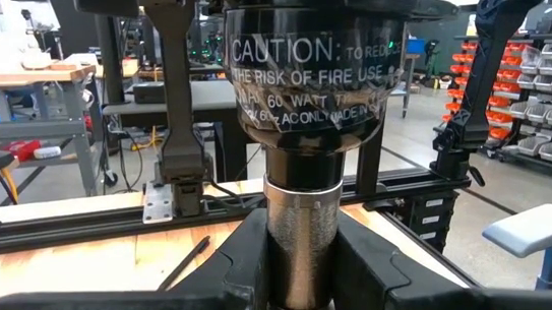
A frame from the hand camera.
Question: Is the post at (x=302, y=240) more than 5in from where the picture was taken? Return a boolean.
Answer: False

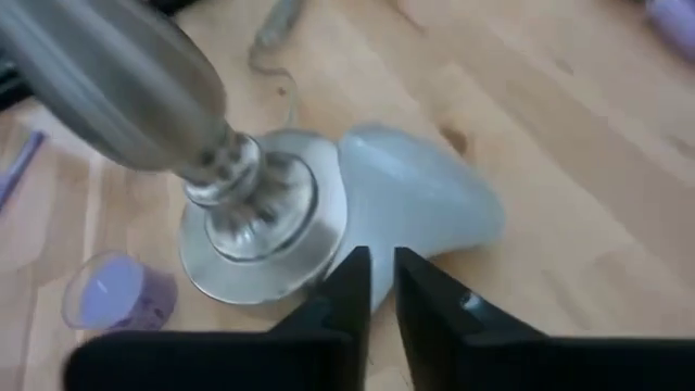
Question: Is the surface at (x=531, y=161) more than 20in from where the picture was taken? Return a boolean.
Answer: False

